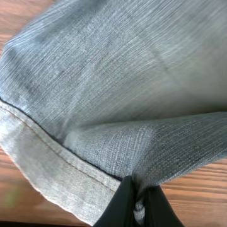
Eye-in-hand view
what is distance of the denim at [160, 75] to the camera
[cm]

16 centimetres

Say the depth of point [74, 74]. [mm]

169 millimetres

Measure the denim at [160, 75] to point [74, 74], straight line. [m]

0.07 metres

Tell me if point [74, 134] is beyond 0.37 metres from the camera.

no

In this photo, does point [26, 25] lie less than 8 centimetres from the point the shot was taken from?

no

